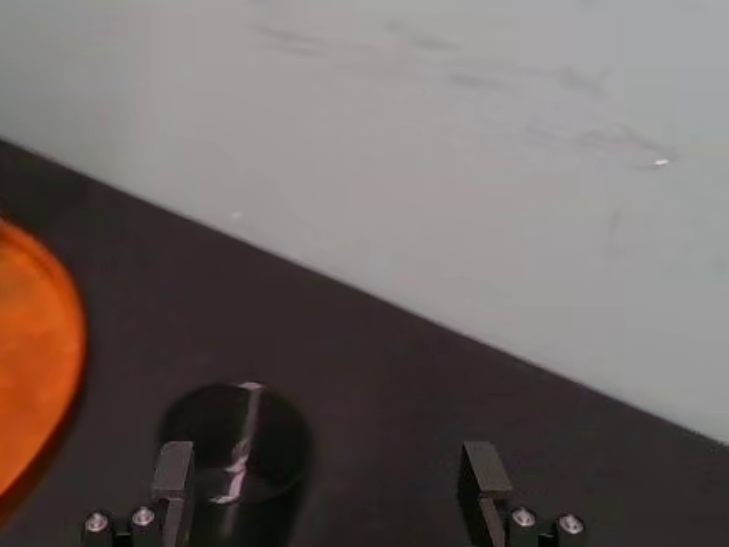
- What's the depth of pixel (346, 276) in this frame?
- approximately 0.498 m
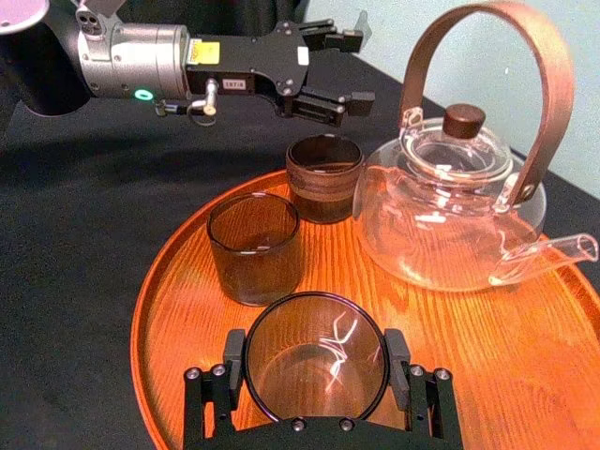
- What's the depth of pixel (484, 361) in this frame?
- approximately 0.240 m
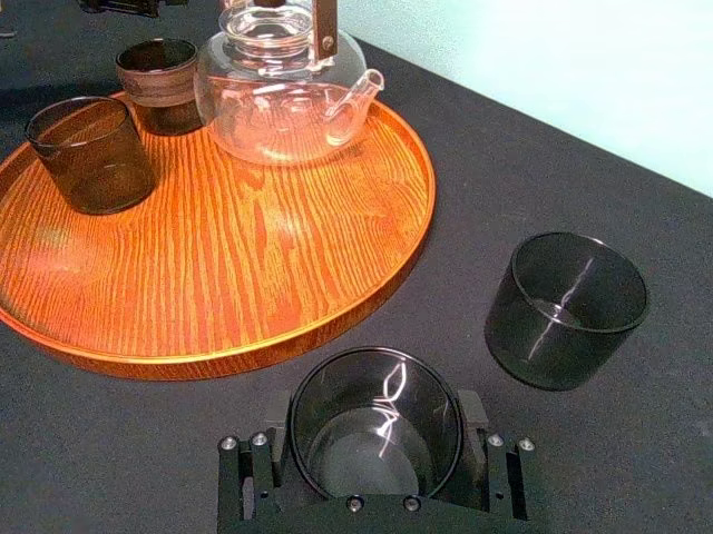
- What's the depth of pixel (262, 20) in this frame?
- approximately 0.317 m
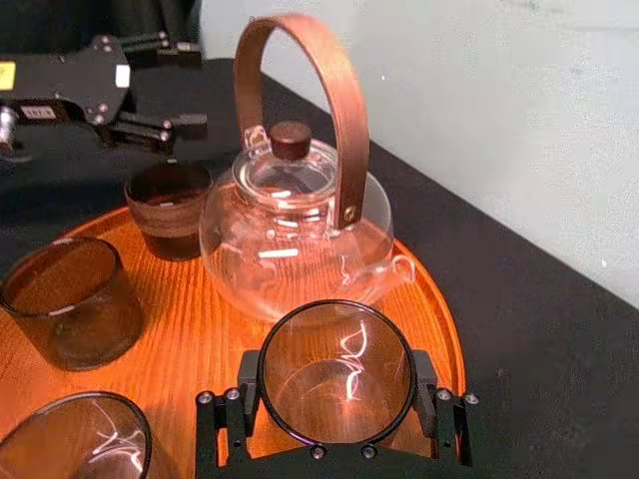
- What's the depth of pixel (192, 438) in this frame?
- approximately 0.221 m
